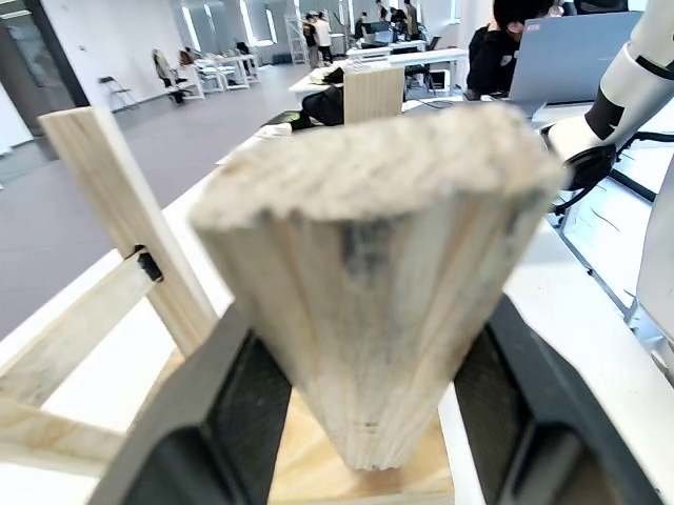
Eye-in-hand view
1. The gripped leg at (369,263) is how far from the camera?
51 mm
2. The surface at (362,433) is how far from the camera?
96 mm
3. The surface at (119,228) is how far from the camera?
173 mm
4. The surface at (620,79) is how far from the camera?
339 mm
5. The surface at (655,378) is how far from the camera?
269 mm
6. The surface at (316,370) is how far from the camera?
69 mm
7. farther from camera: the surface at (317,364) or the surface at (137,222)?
the surface at (137,222)
